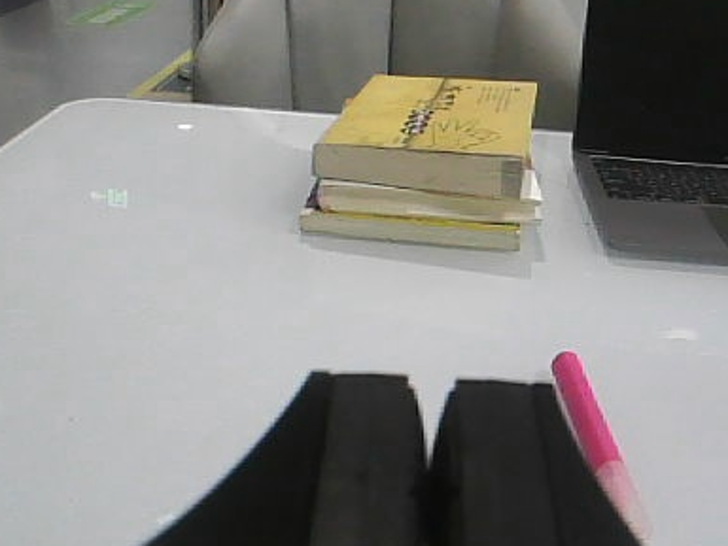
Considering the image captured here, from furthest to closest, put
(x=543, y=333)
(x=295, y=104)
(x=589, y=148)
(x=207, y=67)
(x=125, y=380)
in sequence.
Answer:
(x=295, y=104) > (x=207, y=67) > (x=589, y=148) > (x=543, y=333) > (x=125, y=380)

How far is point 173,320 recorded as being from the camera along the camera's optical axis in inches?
20.97

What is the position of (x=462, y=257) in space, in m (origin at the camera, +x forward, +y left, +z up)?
(0.626, -0.067, 0.010)

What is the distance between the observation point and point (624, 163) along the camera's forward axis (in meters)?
0.796

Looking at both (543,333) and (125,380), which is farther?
(543,333)

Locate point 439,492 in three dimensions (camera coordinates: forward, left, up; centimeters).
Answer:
(9.6, -0.8, -2.2)

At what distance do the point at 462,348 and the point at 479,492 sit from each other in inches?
16.89

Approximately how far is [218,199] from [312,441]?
0.616 meters

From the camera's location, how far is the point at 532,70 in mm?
1111

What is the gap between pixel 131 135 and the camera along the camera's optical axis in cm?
83.5

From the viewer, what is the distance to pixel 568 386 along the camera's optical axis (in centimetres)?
45.9

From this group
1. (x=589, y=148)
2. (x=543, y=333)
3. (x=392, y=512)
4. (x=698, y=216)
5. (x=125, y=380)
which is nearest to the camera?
(x=392, y=512)

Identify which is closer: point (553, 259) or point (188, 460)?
point (188, 460)

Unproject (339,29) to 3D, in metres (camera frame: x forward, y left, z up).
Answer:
(1.149, 0.031, 0.304)

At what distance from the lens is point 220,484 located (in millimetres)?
94

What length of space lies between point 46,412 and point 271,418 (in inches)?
4.06

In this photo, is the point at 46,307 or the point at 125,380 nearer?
the point at 125,380

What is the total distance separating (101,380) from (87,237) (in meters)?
0.183

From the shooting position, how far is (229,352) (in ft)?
1.650

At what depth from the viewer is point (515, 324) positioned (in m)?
0.543

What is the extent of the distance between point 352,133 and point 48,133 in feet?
1.043

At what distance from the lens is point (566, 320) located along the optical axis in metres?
0.551

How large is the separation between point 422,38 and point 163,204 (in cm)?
58.0
